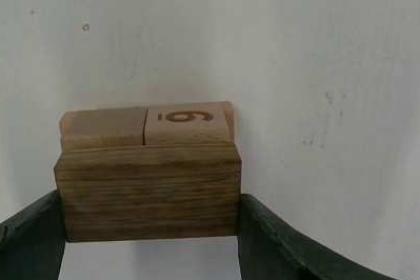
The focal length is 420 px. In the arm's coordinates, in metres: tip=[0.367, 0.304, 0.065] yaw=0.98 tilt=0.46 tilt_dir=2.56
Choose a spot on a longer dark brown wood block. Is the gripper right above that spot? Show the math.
Longer dark brown wood block: pixel (148, 193)
Where the gripper would land: (151, 200)
Gap right in the picture ≈ 0.000 m
Gap up in the picture ≈ 0.009 m
Picture right, in the arm's axes = (cos(yaw), sin(yaw)) = (cos(0.98), sin(0.98)) = (0.557, 0.830)
Picture up, in the arm's axes = (-sin(yaw), cos(yaw)) = (-0.830, 0.557)
Move = gap right * picture right + gap up * picture up = 0.000 * (0.557, 0.830) + 0.009 * (-0.830, 0.557) = (-0.007, 0.005) m
Goal = tip + move = (0.367, 0.304) + (-0.007, 0.005) = (0.360, 0.309) m
Distance to move = sqrt((-0.007)^2 + 0.005^2) = 0.009 m
Lined up (within 0.02 m)? 0.009 < 0.02, so yes
